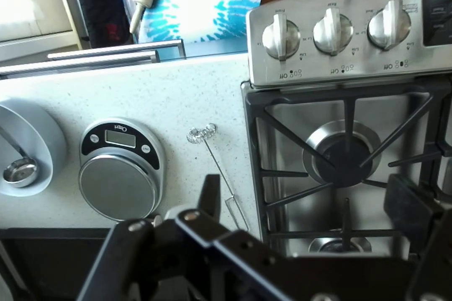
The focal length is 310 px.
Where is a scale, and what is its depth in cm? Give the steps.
Position in the image: (121, 177)
Edges: (81, 168), (165, 170)
Apparent span = sqrt((165 - 81)^2 + (170 - 168)^2) = 84 px
Real span ≈ 14.4 cm
Depth = focal length * real span / apparent span = 310 * 14.4 / 84 = 53.1 cm
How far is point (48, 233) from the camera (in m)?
0.642
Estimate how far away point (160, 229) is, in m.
0.114
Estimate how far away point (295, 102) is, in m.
0.435
